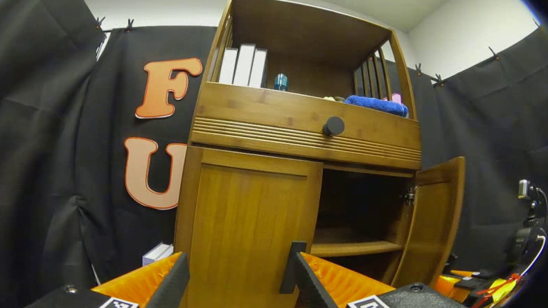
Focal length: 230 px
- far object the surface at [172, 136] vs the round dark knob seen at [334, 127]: surface at [172, 136]
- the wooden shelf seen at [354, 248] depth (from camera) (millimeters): 469
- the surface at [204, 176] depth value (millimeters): 396
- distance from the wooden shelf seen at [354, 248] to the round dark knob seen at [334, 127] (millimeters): 330
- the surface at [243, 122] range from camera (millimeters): 423
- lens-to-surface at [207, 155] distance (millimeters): 399
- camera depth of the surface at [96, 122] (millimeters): 705
